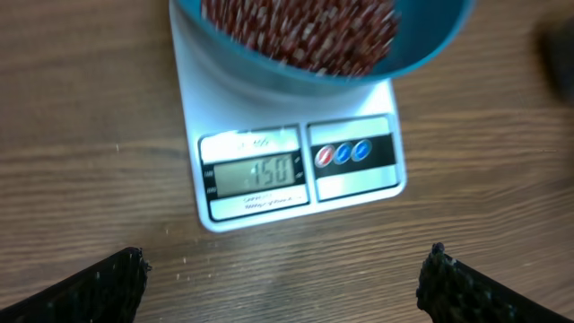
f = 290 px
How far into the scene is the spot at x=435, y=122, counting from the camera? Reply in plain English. The spot at x=435, y=122 has a depth from the camera of 25.3 cm.
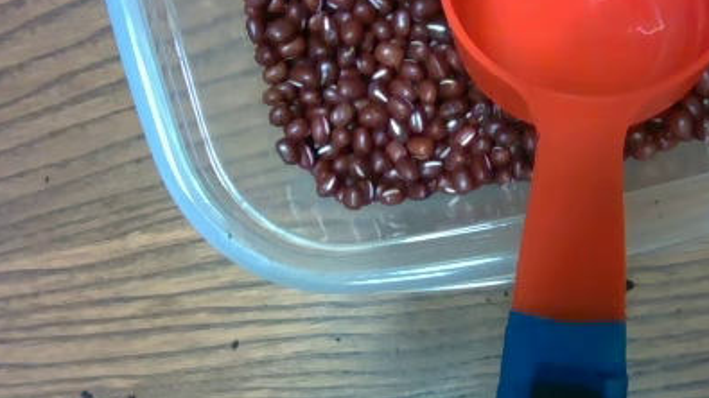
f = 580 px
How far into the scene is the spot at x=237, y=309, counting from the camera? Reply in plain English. The spot at x=237, y=309 has a depth from the camera of 21.1 cm.
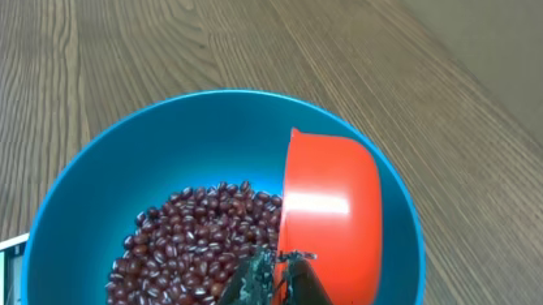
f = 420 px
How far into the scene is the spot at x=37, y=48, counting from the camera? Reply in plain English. The spot at x=37, y=48 has a depth from the camera of 40.4 cm.
